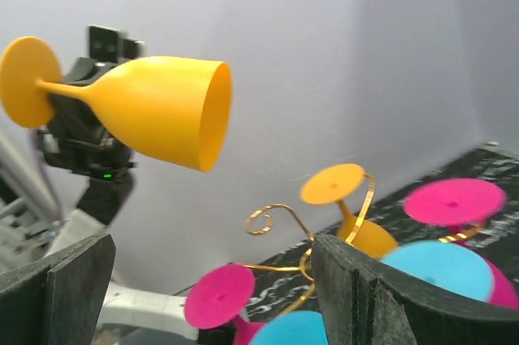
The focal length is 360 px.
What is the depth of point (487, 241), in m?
0.660
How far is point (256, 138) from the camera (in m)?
0.848
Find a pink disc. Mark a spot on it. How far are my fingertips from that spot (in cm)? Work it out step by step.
Where the fingertips would meet: pixel (209, 239), depth ≈ 14.9 cm
Pink disc: pixel (223, 291), depth ≈ 34.2 cm
Forward = object depth - fingertip depth = 34.2 - 14.9 = 19.3 cm
Right of the fingertips ≈ 0.3 cm
Down from the fingertips ≈ 7.1 cm
Total distance = √(forward² + right² + down²) = √(19.3² + 0.3² + 7.1²) = 20.6 cm
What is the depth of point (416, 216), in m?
0.311
